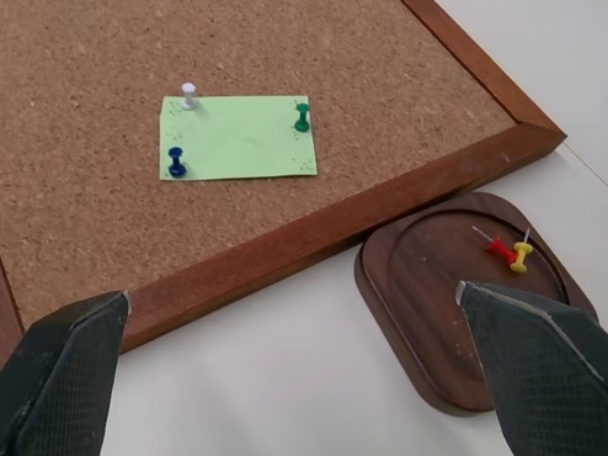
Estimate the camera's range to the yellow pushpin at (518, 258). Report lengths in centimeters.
21 centimeters from the camera.
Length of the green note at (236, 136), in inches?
Approximately 3 inches.
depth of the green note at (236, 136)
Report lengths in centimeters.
Estimated at 24 centimeters.
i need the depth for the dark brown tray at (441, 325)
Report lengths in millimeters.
201 millimeters.
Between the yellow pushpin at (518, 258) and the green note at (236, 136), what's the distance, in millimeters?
Best guess: 141 millimeters.
